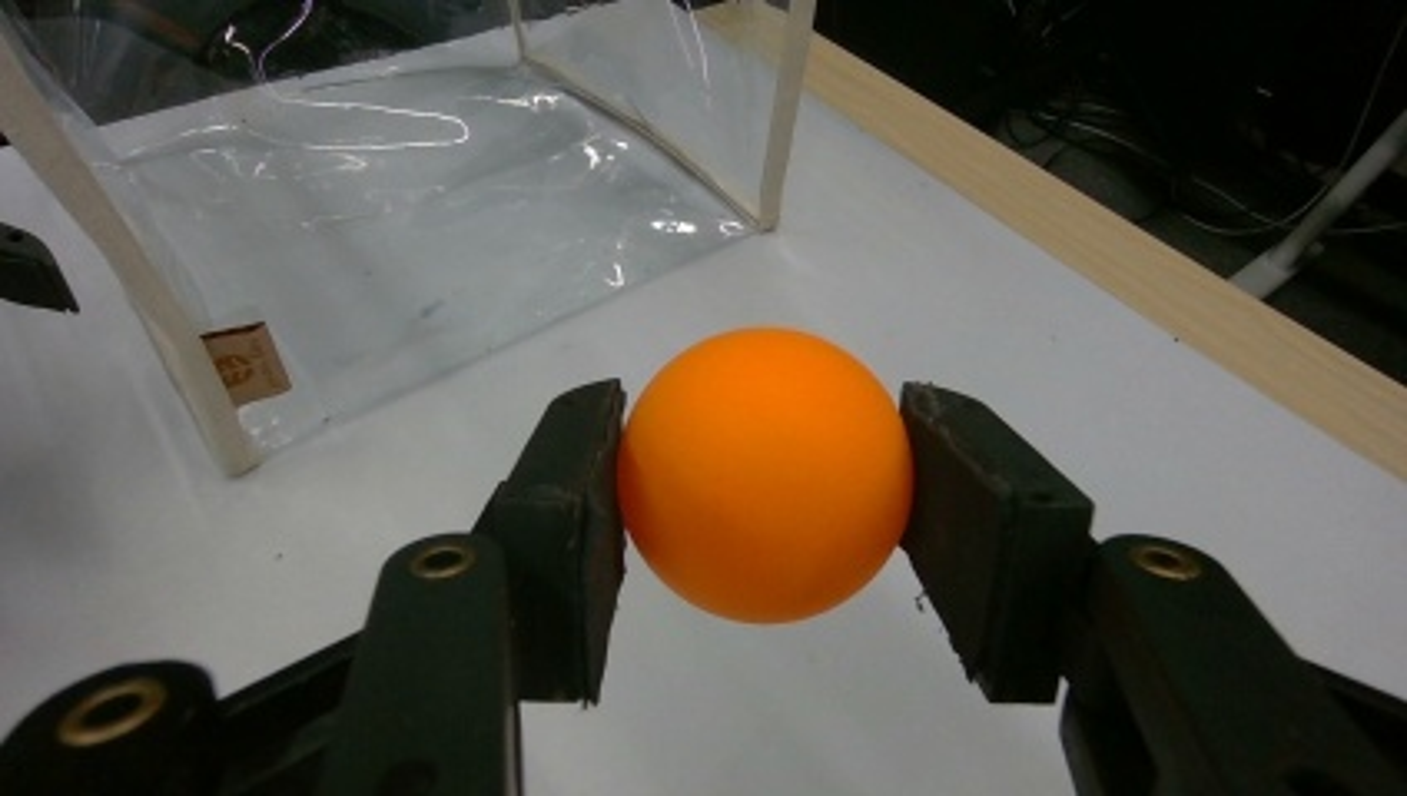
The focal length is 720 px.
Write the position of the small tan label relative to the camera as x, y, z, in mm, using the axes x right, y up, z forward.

-138, 15, 214

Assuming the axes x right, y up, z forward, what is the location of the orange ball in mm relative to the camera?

6, -8, 72

